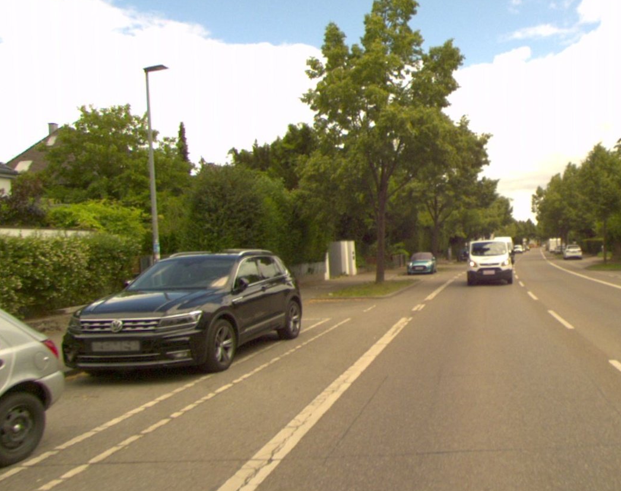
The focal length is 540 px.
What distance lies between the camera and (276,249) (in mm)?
21373

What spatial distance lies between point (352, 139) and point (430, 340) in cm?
1300

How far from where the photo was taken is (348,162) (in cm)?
2244

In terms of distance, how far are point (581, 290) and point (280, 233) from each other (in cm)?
1190

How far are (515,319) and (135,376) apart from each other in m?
7.96

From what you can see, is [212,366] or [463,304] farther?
[463,304]

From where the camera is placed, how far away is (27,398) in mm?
5063

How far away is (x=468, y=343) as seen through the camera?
9.16m

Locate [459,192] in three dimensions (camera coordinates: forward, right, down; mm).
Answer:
(39097, 11192, -3955)

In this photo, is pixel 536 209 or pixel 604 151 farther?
pixel 536 209

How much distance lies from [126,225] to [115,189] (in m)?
27.1

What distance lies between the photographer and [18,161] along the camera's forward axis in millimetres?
49164

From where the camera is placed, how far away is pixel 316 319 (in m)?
14.3

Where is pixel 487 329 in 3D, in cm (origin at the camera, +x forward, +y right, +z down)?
(1064, 365, 174)

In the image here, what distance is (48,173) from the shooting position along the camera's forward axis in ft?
136

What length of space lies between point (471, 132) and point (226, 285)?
17951 mm

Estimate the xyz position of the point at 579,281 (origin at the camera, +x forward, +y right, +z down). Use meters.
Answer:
(22.49, 12.27, 1.63)

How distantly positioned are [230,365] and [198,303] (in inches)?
37.4

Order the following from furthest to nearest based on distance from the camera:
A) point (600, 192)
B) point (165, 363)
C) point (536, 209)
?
point (536, 209) → point (600, 192) → point (165, 363)

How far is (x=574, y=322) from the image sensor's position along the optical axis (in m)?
10.6

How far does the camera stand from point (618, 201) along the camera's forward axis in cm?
3076

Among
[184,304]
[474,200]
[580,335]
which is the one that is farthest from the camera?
[474,200]
